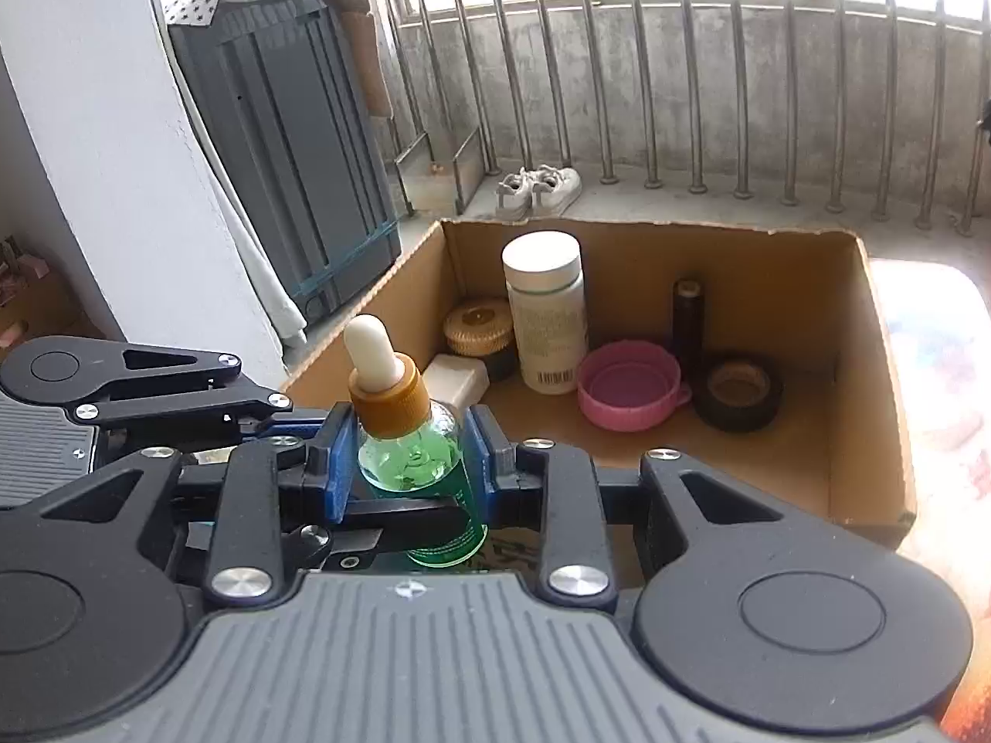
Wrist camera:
> Any idea how wide the white-capped bottle @ (542, 316) is?
about 4.9 centimetres
> Which one is more in the foreground, the green dropper bottle @ (406, 430) or the white-capped bottle @ (542, 316)?
the green dropper bottle
> Estimate the actual length of the white-capped bottle @ (542, 316).
about 11.7 centimetres
> Which of the dark slim bottle @ (687, 323) and the pale block is at the front, depth-wise?
the dark slim bottle
> the cardboard box vs the black tape roll, which is further away
the black tape roll
> How far away does the pink lid sit from the point where this was shot?
about 38.6 centimetres
